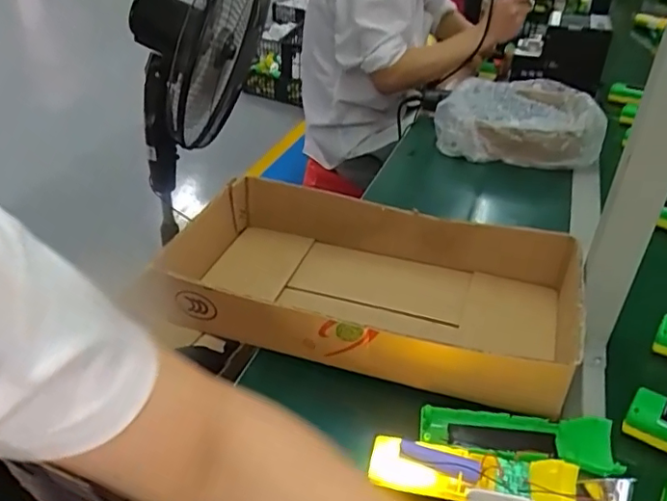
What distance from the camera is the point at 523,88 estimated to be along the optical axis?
1050mm

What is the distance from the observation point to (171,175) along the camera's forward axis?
115.3 centimetres

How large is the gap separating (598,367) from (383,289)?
0.778 feet

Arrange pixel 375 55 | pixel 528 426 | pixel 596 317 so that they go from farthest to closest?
pixel 375 55 → pixel 596 317 → pixel 528 426

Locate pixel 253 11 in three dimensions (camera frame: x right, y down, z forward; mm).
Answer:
(-160, -476, 1123)

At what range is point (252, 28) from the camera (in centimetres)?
114.0

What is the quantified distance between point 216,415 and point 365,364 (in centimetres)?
23.2

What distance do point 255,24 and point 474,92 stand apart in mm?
466

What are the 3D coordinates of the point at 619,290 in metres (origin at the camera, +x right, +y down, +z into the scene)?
(0.277, 0.039, 0.547)

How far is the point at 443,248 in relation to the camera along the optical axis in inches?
26.60

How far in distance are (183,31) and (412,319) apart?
678mm

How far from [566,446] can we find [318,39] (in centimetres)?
97.0

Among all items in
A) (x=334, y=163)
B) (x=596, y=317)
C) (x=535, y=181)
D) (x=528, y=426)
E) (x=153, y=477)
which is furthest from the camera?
(x=334, y=163)

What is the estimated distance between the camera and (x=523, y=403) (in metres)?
0.490

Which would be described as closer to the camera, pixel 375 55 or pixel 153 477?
pixel 153 477

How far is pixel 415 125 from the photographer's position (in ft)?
3.520

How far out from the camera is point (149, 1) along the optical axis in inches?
39.73

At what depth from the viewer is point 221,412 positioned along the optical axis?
32.6 centimetres

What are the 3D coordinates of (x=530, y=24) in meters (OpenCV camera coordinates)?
(0.507, -0.582, 1.452)

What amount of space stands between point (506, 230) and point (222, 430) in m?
0.426

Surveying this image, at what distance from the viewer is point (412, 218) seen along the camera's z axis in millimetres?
671

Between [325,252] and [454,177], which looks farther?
[454,177]

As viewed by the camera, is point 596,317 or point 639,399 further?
point 596,317
